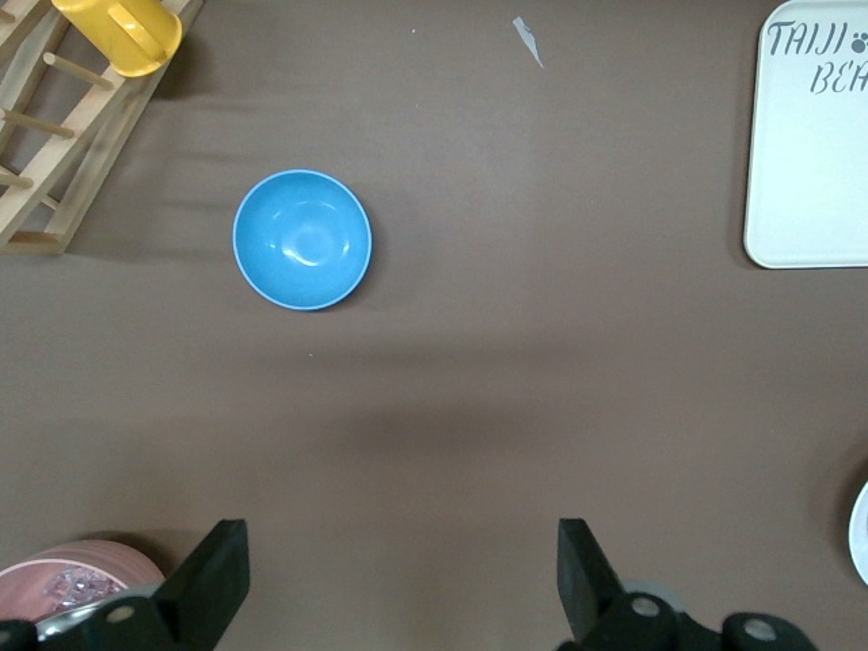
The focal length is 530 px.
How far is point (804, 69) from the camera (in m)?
0.535
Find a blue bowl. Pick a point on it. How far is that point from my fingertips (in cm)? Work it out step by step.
Where the fingertips would meet: pixel (405, 530), depth ≈ 16.4 cm
Blue bowl: pixel (303, 229), depth ≈ 54.2 cm
Ahead = object depth − fingertip depth = 54.2 − 16.4 = 37.8 cm
Right of the fingertips ≈ -12.9 cm
Down from the fingertips ≈ -16.7 cm
Straight-line distance = √(ahead² + right² + down²) = √(37.8² + (-12.9)² + (-16.7)²) = 43.3 cm
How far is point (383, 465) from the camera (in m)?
0.599
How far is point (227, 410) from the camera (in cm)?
58.7
